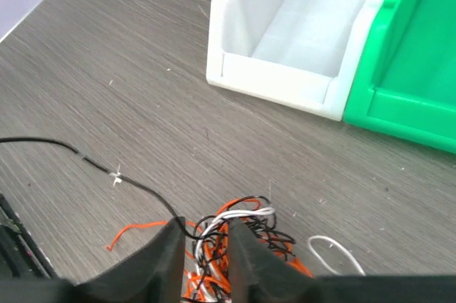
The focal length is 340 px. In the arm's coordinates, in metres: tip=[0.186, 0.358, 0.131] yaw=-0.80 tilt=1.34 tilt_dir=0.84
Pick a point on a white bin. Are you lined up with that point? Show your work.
White bin: pixel (287, 39)
Going straight down, the gripper lands at: (253, 275)
Offset right in the picture ~ 0.050 m
Offset up in the picture ~ 0.216 m
Picture right, in the arm's axes = (cos(yaw), sin(yaw)) = (cos(-0.80), sin(-0.80)) = (0.697, -0.717)
Picture up, in the arm's axes = (-sin(yaw), cos(yaw)) = (0.717, 0.697)
Move = offset right * picture right + offset up * picture up = 0.050 * (0.697, -0.717) + 0.216 * (0.717, 0.697) = (0.190, 0.115) m
Goal = tip + move = (0.186, 0.358) + (0.190, 0.115) = (0.376, 0.473) m
Length of the move = sqrt(0.190**2 + 0.115**2) = 0.222 m
Lined up (within 0.02 m)? 0.222 >= 0.02, so no
